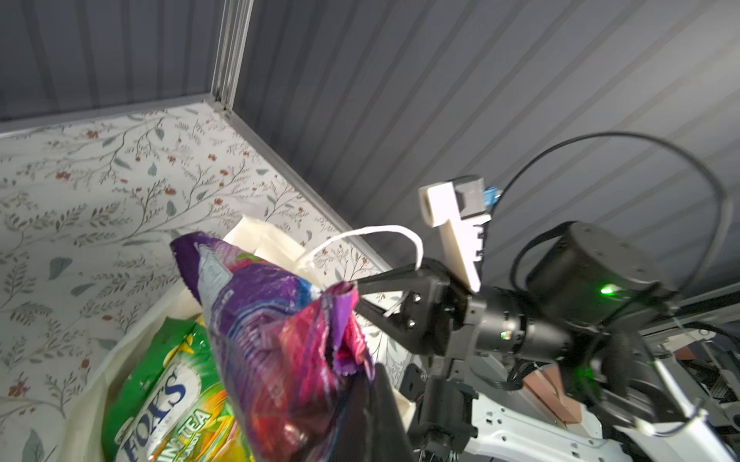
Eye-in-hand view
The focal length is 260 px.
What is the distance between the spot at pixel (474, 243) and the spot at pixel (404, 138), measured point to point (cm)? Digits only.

38.0

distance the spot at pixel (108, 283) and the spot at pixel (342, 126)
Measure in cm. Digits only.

47.4

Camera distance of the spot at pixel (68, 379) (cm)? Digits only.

28.9

